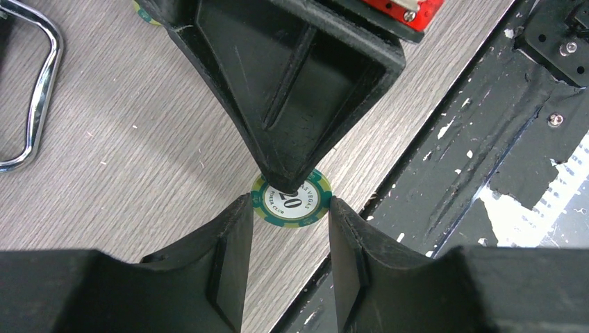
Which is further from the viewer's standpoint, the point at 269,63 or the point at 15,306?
the point at 269,63

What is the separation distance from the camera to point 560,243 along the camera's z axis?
0.242 meters

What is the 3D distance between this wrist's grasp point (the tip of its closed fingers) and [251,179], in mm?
82

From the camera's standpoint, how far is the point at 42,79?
0.205m

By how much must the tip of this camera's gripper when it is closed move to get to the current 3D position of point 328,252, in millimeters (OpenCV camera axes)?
(29, 48, 81)

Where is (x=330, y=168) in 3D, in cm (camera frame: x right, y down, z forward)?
(2.7, 0.1, 23.0)

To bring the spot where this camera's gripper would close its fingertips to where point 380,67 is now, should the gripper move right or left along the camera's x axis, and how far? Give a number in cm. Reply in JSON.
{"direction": "right", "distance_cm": 2.5}

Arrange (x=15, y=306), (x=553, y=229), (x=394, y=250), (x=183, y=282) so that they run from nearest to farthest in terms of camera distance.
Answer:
(x=15, y=306)
(x=183, y=282)
(x=394, y=250)
(x=553, y=229)

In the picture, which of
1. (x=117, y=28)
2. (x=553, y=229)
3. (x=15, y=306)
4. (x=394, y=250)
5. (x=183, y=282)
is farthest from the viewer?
(x=553, y=229)

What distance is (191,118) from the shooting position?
8.70 inches

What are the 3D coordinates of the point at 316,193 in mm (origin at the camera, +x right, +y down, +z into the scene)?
(11, 13, 144)

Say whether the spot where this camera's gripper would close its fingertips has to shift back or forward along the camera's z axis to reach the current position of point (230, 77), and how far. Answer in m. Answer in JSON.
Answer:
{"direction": "back", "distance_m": 0.050}

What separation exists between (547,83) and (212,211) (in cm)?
28.4

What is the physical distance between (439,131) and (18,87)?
0.312 meters

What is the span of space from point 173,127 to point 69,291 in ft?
0.670

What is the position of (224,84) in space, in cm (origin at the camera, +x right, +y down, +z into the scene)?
(-2.3, -2.8, 10.0)

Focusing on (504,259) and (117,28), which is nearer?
(504,259)

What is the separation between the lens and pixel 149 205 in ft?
0.721

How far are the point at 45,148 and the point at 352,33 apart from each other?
242 millimetres

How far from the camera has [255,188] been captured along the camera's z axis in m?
0.145

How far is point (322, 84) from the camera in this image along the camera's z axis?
91 mm

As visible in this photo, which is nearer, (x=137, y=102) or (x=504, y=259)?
(x=504, y=259)

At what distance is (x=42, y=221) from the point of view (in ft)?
0.703

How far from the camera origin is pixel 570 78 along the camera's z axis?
0.767 feet

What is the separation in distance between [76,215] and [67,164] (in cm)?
3.7

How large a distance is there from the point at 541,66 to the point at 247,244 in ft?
0.893

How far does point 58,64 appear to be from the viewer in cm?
21.0
